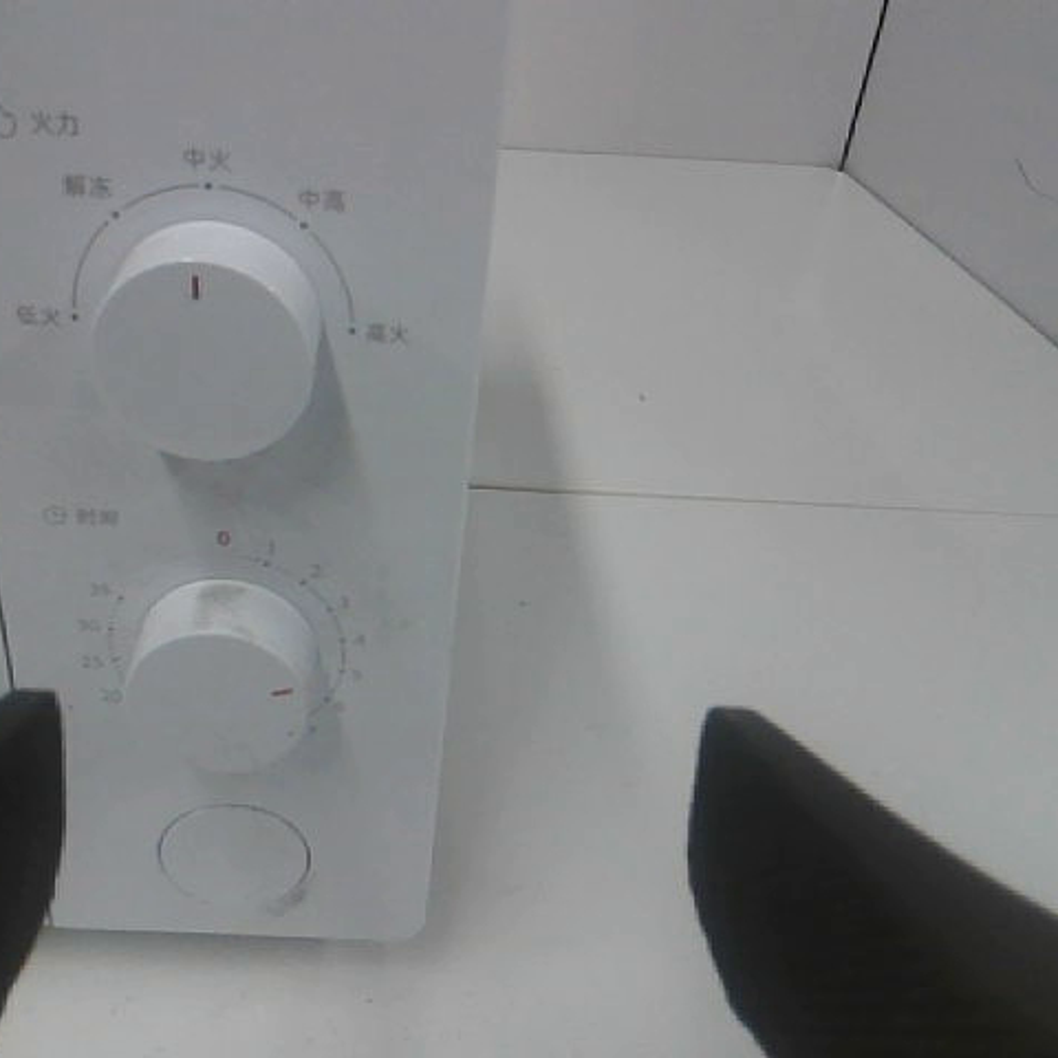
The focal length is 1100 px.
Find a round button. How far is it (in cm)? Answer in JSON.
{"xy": [232, 856], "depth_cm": 26.0}
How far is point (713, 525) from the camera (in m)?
0.484
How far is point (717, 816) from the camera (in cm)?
11.1
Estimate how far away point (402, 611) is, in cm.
22.4
